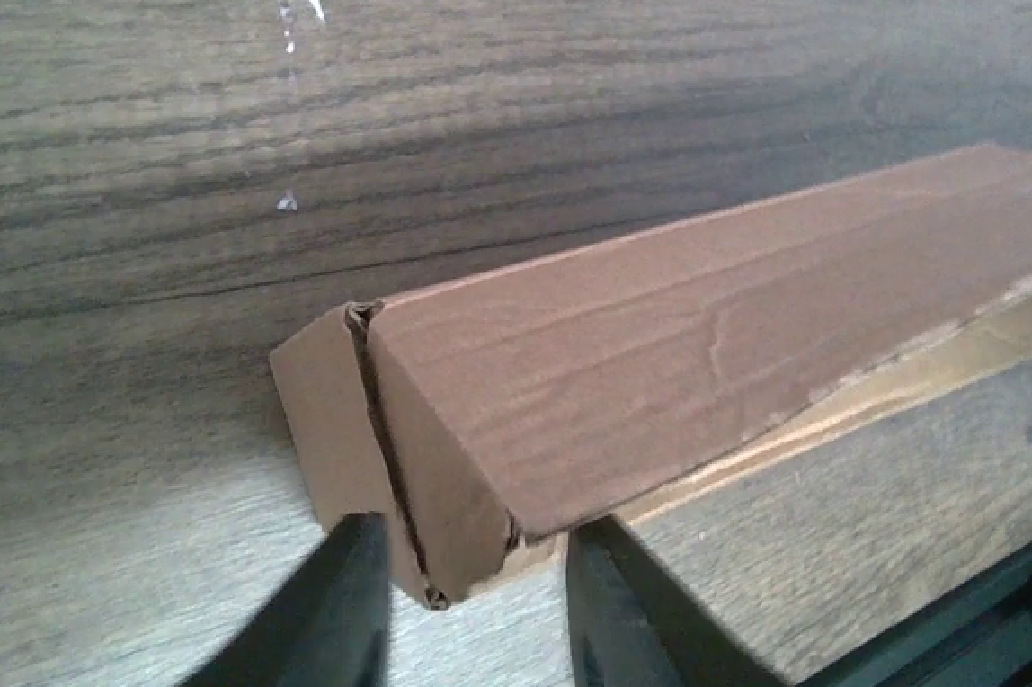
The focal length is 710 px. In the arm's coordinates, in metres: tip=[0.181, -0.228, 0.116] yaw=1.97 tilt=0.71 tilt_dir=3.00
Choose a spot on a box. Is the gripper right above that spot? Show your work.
Box: at (500, 407)
Spot straight below the gripper: (479, 552)
Gap right in the picture ≈ 0.003 m
Gap up in the picture ≈ 0.020 m
Picture right, in the arm's axes = (cos(yaw), sin(yaw)) = (cos(1.97), sin(1.97)) = (-0.389, 0.921)
Picture up, in the arm's axes = (-sin(yaw), cos(yaw)) = (-0.921, -0.389)
Move = gap right × picture right + gap up × picture up = 0.003 × (-0.389, 0.921) + 0.020 × (-0.921, -0.389) = (-0.020, -0.005) m
Target = tip + move = (0.181, -0.228) + (-0.020, -0.005) = (0.161, -0.233) m
Distance to move = √((-0.020)² + (-0.005)²) = 0.021 m
Lined up (within 0.02 m)? 0.021 ≥ 0.02, so no
